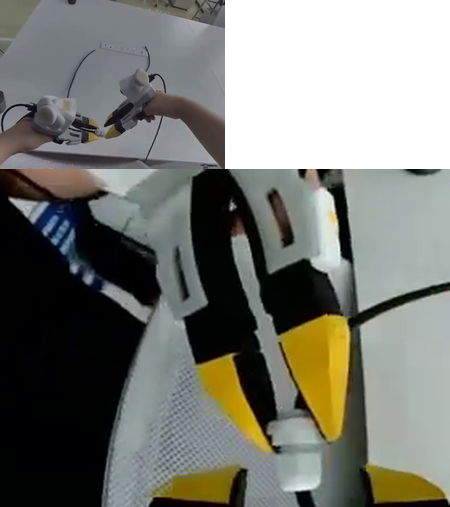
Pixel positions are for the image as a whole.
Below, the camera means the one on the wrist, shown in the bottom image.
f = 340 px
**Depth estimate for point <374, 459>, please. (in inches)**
Close to 9.5 inches.

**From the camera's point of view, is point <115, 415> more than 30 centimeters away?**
no

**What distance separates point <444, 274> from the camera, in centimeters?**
It's roughly 26.6 centimeters from the lens.

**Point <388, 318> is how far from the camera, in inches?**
It's 11.6 inches away.

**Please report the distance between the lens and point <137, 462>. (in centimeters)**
Roughly 23.0 centimeters.

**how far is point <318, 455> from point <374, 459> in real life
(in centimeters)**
I get 14.9 centimeters.

